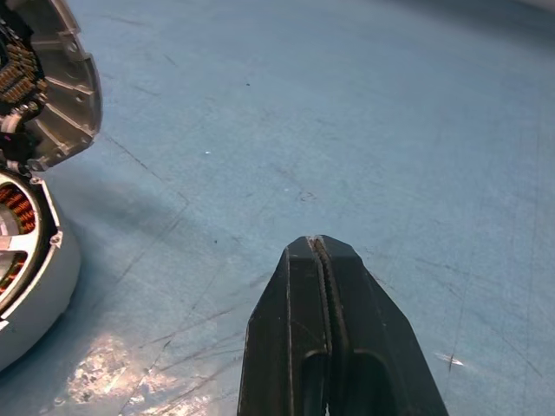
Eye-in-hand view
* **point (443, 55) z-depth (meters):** 0.326
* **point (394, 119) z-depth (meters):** 0.257
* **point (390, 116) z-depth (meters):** 0.258
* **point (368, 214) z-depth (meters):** 0.200
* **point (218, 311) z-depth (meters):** 0.155
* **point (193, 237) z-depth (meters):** 0.176
